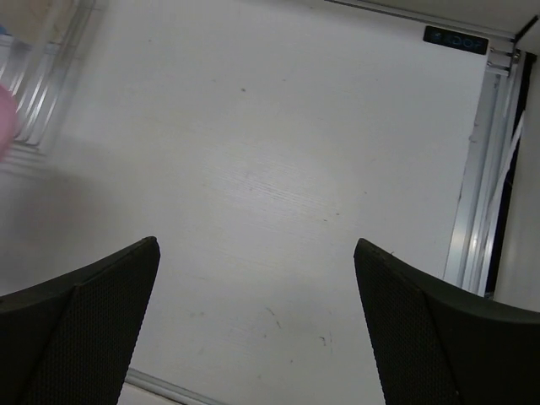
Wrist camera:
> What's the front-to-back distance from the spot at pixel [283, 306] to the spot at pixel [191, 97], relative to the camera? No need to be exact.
0.08 metres.
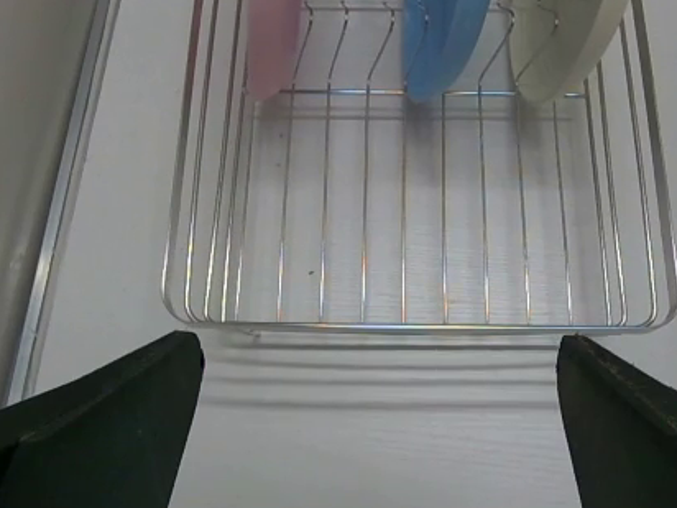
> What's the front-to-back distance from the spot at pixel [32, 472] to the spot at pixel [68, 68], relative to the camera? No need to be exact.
0.50 metres.
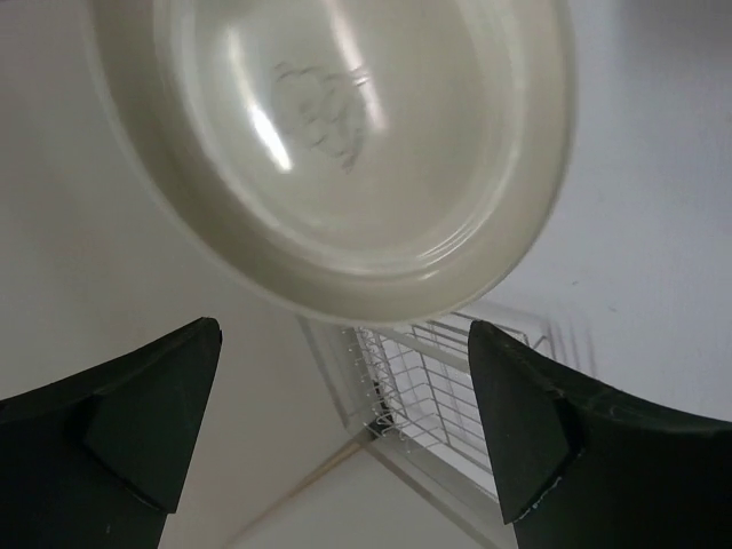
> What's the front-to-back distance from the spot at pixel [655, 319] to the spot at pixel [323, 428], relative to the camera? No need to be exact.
0.55 metres.
